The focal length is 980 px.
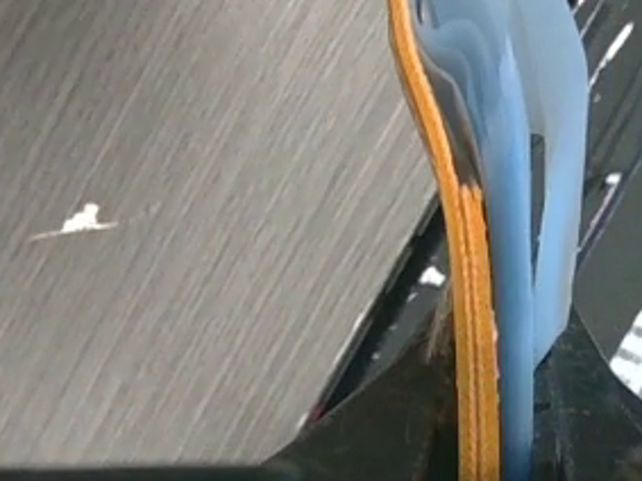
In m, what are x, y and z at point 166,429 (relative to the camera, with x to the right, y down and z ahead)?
(-0.047, 0.060, 0.331)

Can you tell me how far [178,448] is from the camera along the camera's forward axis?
33.4 centimetres

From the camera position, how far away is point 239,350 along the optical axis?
0.331 m

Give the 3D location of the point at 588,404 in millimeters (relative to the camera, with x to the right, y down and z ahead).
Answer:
(26, 16, 95)

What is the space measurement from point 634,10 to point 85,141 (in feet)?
0.641

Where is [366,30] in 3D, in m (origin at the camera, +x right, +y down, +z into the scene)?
(0.015, -0.066, 0.311)

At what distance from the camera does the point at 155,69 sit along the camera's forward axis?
0.293 m

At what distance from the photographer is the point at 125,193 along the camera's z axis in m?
0.301

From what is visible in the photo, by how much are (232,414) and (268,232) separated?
0.063m

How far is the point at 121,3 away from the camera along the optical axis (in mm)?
284

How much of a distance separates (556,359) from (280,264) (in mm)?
221

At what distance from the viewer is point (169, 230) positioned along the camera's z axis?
0.310m

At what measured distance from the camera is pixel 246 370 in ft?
1.098

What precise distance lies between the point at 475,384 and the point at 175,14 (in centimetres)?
21.4

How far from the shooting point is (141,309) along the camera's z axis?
0.315m

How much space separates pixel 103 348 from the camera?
31.5cm
